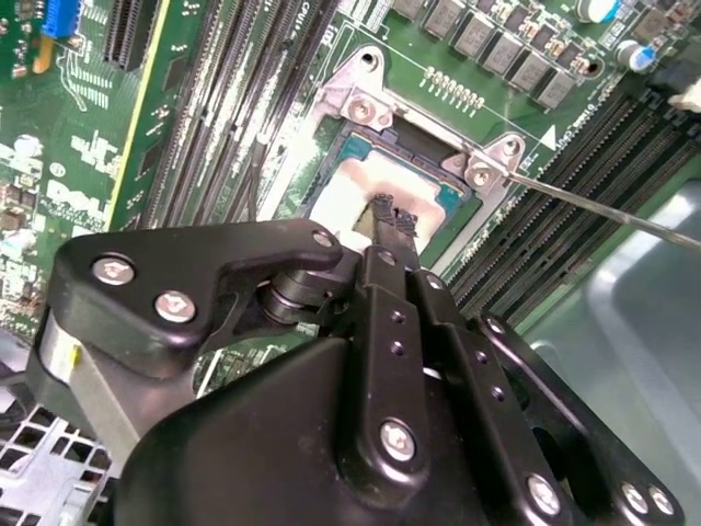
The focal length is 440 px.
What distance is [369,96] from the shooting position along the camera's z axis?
0.445 feet

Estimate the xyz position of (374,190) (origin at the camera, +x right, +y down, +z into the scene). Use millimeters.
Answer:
(9, -25, 151)

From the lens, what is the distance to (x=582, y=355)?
16.6cm

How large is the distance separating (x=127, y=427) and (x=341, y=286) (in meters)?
0.06

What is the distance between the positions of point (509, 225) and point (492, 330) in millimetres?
64

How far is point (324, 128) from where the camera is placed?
146 millimetres

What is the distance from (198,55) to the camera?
132 millimetres

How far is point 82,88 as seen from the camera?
142mm

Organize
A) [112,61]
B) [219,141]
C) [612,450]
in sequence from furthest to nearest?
[219,141] > [112,61] > [612,450]

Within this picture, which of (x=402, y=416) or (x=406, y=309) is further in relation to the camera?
(x=406, y=309)

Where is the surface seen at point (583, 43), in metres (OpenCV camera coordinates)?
(0.070, -0.065, 0.129)

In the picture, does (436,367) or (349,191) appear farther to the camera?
(349,191)

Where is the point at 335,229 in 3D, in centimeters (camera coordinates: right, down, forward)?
(-0.5, -1.1, 15.9)

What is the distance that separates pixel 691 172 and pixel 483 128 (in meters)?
0.08

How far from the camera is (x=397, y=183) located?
14.9 centimetres

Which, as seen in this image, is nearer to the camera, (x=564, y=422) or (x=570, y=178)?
(x=564, y=422)

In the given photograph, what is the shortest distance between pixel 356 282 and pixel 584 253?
106 millimetres

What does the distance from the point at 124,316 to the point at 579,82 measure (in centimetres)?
14.3

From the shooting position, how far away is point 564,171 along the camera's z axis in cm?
14.8

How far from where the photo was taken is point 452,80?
5.37 inches

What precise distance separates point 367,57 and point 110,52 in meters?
0.08

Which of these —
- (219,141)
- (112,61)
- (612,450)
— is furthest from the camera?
(219,141)

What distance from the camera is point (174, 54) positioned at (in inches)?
4.61
